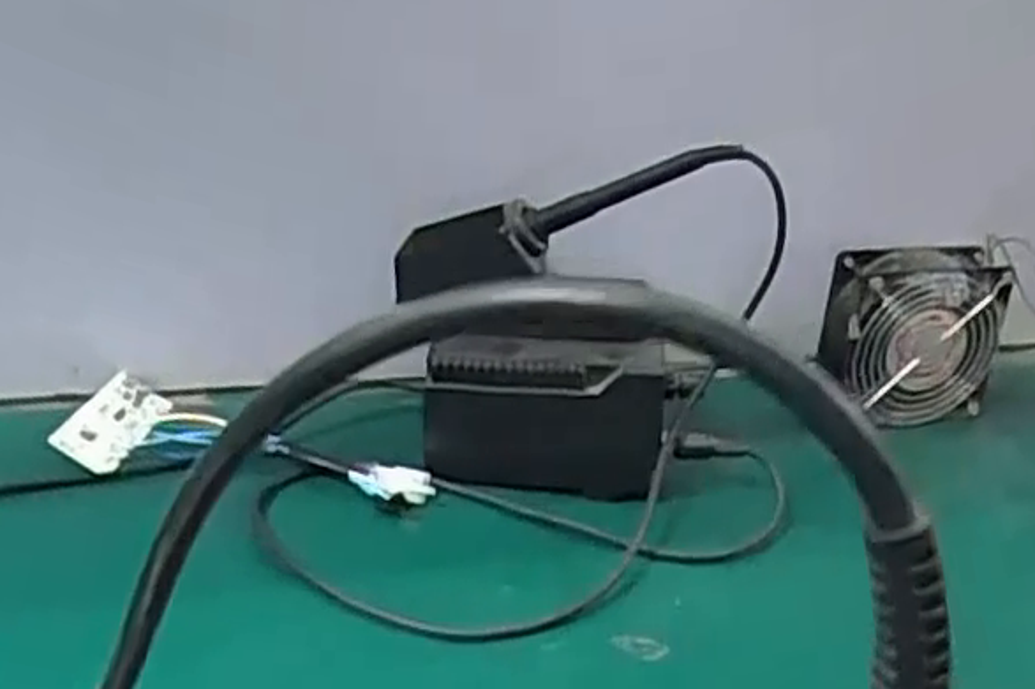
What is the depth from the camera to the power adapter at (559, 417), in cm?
65.9
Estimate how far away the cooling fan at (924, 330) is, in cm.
78.0
